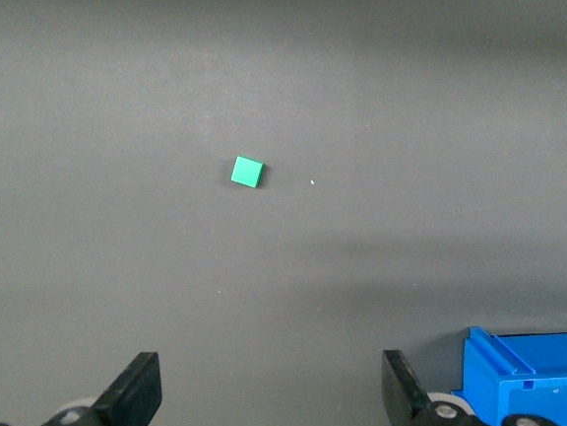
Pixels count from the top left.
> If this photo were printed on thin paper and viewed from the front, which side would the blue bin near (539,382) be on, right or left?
right
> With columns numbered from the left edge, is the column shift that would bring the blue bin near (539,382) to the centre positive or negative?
negative
